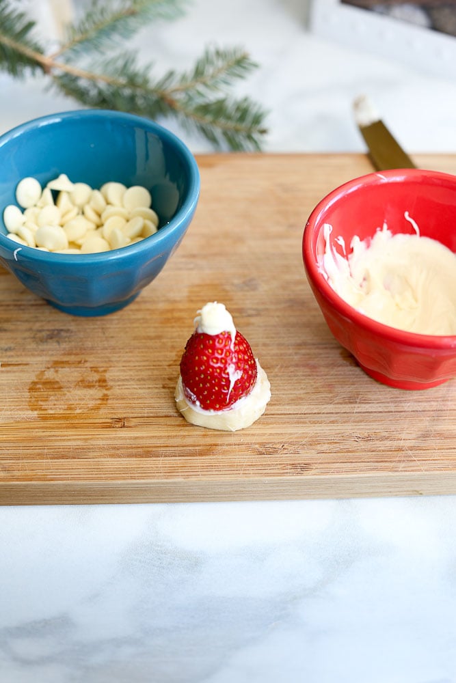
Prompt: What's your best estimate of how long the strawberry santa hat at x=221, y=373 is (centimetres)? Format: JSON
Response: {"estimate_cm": 4.7}

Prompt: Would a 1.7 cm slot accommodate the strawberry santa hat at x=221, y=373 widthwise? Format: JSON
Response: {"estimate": false}

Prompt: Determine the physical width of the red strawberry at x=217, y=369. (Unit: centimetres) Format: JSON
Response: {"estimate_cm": 2.8}

